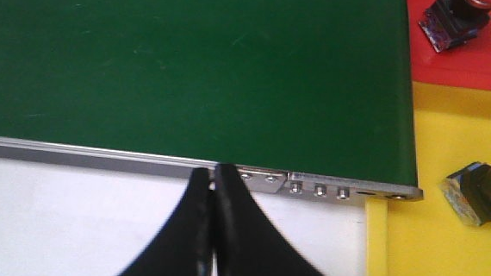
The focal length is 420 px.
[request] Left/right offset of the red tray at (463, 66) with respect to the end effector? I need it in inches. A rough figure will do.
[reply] Right 8 in
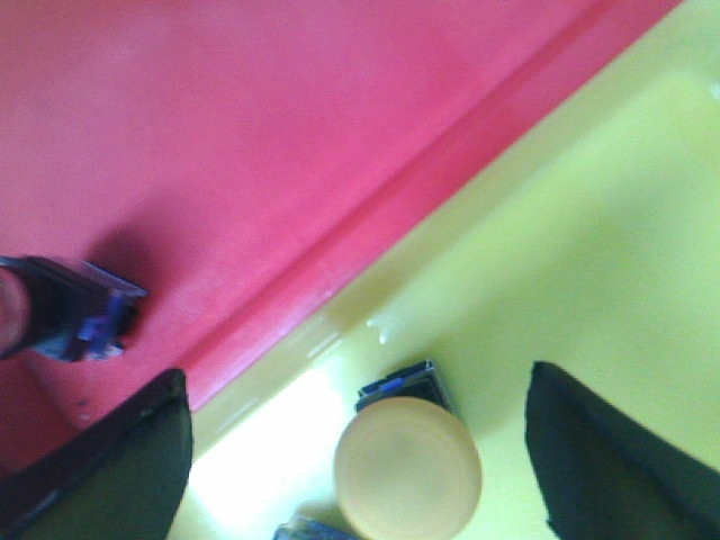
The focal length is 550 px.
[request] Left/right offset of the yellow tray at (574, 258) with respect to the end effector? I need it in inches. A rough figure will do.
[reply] Right 3 in
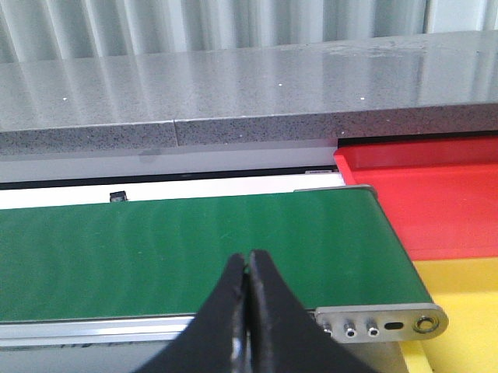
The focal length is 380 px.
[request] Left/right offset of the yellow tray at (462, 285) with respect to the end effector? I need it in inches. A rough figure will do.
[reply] Right 7 in
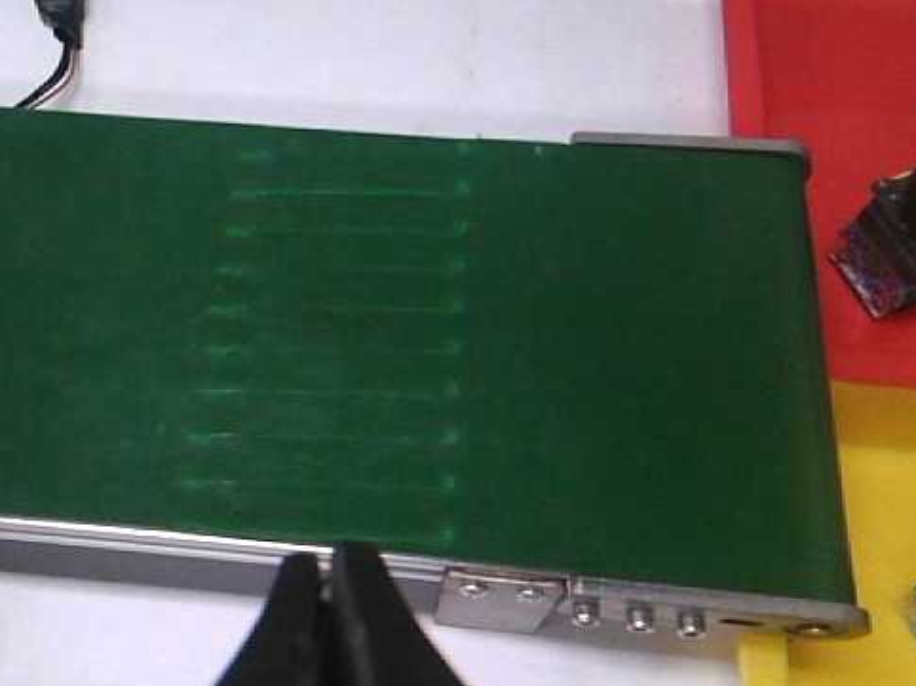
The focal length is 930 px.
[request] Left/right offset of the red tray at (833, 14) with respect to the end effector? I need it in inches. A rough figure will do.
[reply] Right 9 in
